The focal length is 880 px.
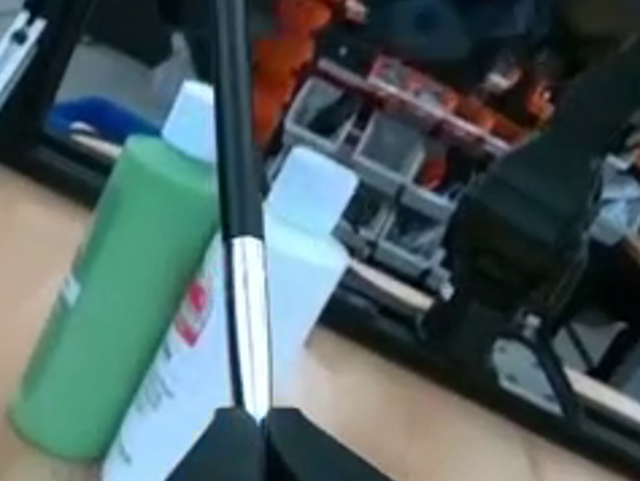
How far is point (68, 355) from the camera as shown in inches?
13.61

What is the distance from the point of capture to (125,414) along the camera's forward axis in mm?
350

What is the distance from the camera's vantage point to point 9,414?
36.3 centimetres

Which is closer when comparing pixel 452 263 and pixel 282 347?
pixel 282 347

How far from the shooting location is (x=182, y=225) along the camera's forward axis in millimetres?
326

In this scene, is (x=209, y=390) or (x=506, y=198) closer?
(x=209, y=390)

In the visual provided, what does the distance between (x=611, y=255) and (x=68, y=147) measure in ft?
6.200

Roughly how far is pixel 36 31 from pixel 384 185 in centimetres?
170.1

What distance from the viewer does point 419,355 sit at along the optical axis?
0.636 meters

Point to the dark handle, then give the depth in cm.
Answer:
(236, 74), 12.3 cm

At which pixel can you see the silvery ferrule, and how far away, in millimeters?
(244, 355), 108 millimeters

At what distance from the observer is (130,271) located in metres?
0.332

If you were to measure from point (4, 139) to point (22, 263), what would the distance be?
135mm

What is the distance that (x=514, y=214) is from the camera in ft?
1.990

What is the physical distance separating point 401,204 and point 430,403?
5.448 feet

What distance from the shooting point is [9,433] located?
0.352 metres

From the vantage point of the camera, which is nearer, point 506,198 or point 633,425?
point 506,198

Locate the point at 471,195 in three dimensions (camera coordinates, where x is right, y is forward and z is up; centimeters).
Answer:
(9.9, 62.3, 2.9)

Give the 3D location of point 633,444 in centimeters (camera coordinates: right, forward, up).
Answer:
(22.2, 67.1, -14.9)
